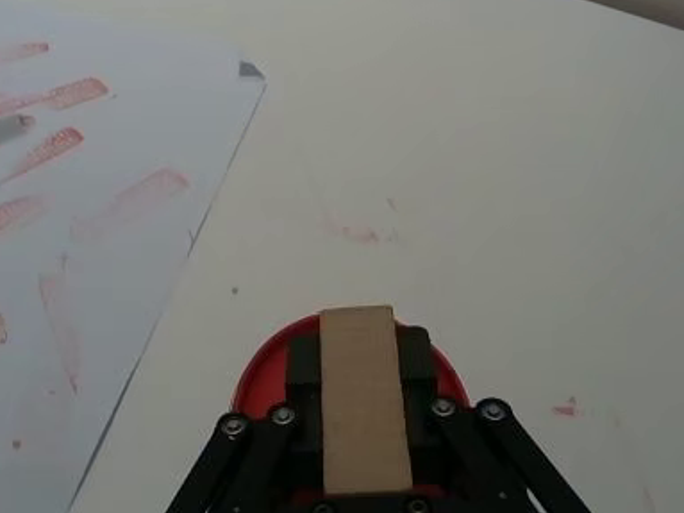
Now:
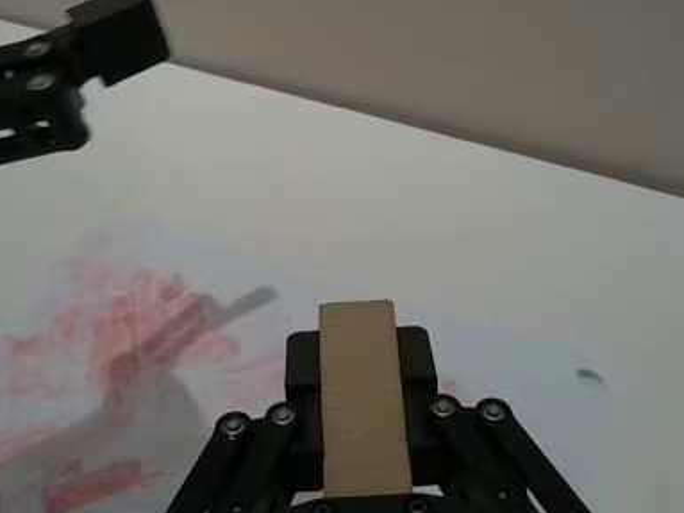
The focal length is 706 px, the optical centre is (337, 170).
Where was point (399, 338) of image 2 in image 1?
on the gripper
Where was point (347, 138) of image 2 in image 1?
out of view
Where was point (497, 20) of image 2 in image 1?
out of view
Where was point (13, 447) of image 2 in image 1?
out of view
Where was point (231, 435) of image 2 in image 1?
on the gripper
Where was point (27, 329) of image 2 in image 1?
out of view
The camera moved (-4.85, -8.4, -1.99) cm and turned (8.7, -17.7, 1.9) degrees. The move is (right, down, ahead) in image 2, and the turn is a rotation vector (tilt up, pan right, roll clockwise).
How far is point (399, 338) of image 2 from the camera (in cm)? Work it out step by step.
Match in image 1: it moves with the camera, so can't triangulate
Depth ≈ 15.6 cm
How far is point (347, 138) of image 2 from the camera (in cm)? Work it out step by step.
Match in image 1: out of view, so can't triangulate
Depth ≈ 45.4 cm
